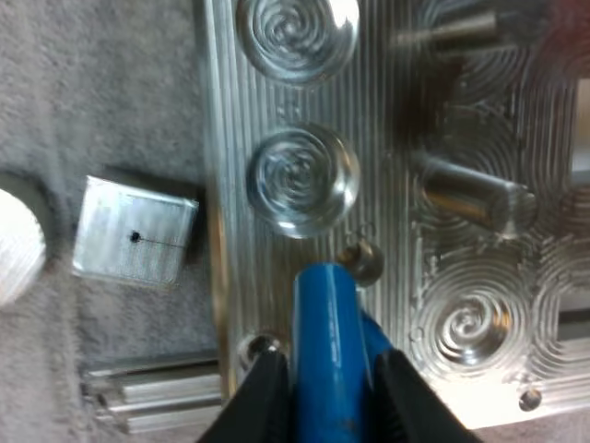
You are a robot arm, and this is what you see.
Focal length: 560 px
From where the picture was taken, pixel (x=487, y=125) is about 8.0 in away.
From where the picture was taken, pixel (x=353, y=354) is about 4.4 in away.
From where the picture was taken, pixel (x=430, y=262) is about 8.4 in away.
